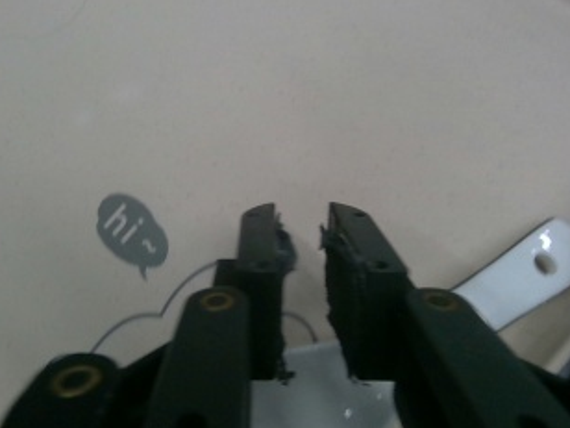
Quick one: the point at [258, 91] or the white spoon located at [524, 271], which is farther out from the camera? point at [258, 91]
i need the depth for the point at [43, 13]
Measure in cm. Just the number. 17.0
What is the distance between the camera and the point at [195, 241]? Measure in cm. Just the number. 13.2
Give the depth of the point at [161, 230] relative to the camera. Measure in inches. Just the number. 5.3
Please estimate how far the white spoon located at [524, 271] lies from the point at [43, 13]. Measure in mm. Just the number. 209
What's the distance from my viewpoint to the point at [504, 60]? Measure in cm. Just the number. 14.6
